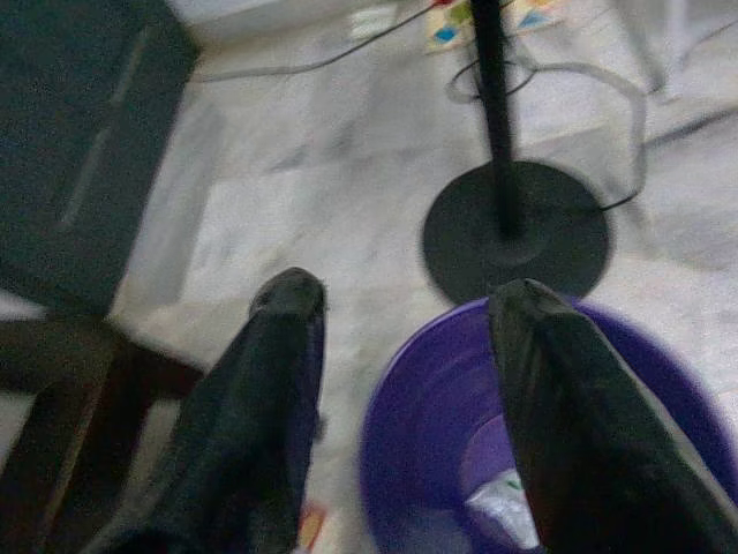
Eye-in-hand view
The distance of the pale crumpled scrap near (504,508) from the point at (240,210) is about 70 cm.
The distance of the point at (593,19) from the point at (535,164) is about 35 cm.
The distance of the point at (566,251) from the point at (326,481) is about 48 cm.
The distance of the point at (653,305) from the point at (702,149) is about 26 cm.
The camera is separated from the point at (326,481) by 66 cm.
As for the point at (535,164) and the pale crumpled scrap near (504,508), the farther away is the point at (535,164).
